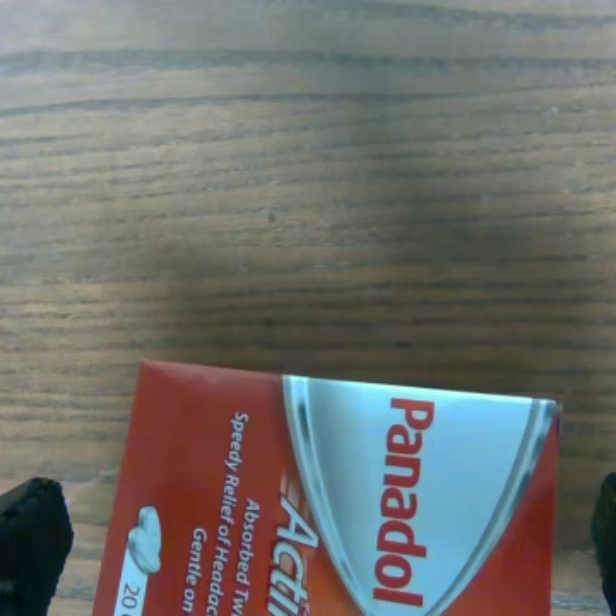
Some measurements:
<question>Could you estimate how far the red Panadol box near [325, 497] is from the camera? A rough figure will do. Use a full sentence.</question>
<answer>The camera's distance to the red Panadol box comes out to 10 cm.</answer>
